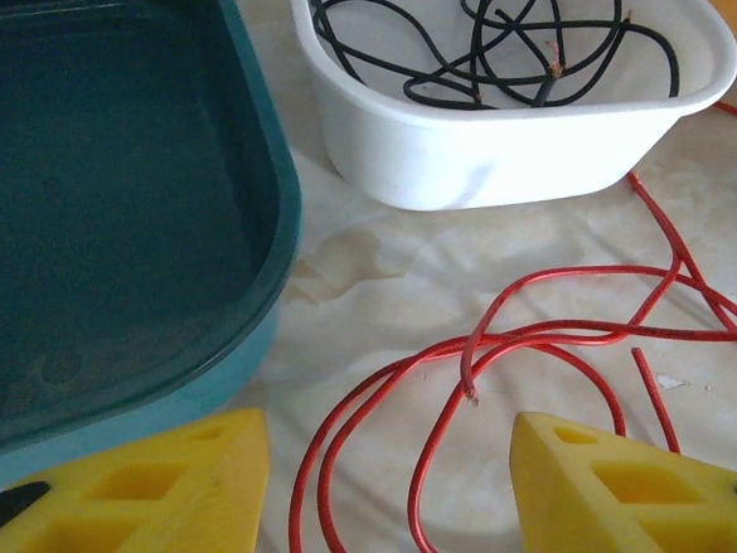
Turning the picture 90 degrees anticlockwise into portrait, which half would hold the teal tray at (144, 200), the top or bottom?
bottom
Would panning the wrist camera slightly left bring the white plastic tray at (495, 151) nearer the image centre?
no
